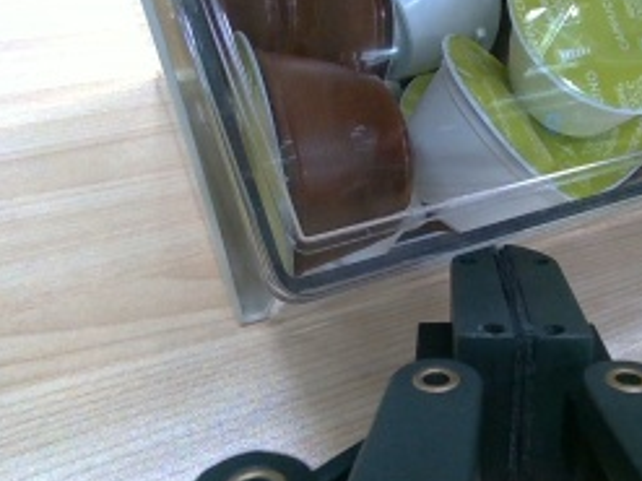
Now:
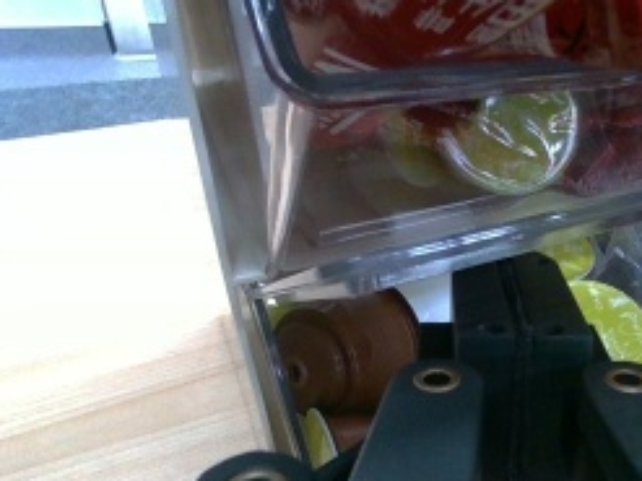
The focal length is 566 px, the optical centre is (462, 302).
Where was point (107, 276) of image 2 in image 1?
[14, 29]
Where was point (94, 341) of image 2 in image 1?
out of view
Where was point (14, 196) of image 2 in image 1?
out of view
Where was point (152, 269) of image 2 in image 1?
[71, 26]
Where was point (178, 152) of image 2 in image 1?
out of view
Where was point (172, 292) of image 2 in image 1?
[96, 50]
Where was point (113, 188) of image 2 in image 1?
out of view
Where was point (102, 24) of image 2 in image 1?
out of view
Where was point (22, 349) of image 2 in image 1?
out of view
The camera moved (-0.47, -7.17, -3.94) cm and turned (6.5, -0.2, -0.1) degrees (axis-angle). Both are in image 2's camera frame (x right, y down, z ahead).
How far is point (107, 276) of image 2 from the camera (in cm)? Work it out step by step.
Match in image 1: (14, 29)
Lens distortion: small
Without the rotation = (14, 29) rotated by (-6.5, 0.2, 0.1) degrees = (38, 104)
Parallax in y = 104 − 276 = -172 px
Pixels from centre = 104 − 302 = -198 px
Depth = (focal length × move down − pixels from centre × move ahead) ÷ parallax = (566 × (-7.17) − (-198) × (-3.94)) ÷ (-172) = (-4058.22 − 780.12) ÷ (-172) = -4838.34 ÷ (-172) = 28.1 cm
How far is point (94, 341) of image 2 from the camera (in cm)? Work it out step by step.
Match in image 1: out of view, so can't triangulate
Depth ≈ 25.4 cm
